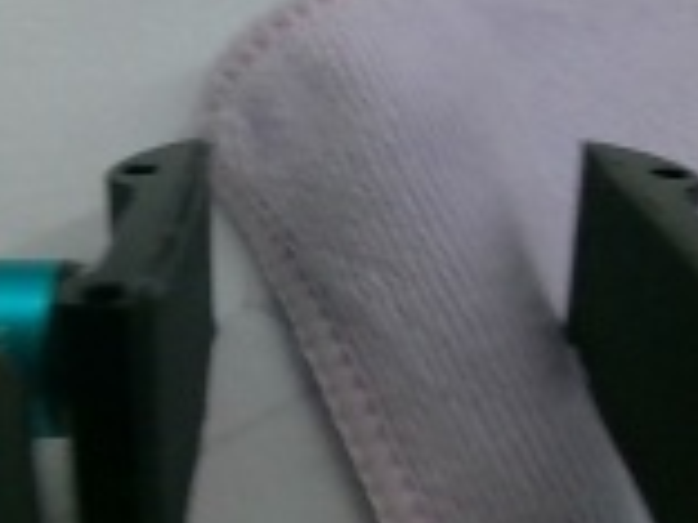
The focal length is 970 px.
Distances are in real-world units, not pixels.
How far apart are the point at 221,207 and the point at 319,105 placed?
1.5 centimetres

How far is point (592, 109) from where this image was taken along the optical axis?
0.120 m

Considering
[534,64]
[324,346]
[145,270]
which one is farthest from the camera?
[534,64]

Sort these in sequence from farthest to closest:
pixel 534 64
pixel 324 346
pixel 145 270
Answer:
pixel 534 64 > pixel 324 346 > pixel 145 270

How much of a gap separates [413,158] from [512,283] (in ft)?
0.052

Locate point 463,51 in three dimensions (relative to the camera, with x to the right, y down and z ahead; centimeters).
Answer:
(1.3, -2.5, 11.5)

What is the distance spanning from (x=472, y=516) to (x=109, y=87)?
69 millimetres

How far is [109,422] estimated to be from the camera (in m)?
0.071

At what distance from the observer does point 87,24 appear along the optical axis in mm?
126

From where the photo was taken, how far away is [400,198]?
0.320ft

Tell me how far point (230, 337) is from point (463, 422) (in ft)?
0.098

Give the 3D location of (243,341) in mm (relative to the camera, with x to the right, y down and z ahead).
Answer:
(-12, 9, 108)

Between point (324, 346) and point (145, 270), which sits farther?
point (324, 346)

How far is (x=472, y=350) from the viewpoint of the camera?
0.306 ft

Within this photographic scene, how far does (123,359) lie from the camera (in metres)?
0.069

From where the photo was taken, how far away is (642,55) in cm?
12.8

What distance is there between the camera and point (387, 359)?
92mm

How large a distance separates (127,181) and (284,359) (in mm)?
25

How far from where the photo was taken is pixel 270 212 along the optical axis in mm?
98

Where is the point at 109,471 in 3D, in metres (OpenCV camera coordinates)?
(-0.018, 0.015, 0.072)

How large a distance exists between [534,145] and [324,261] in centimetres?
3.2
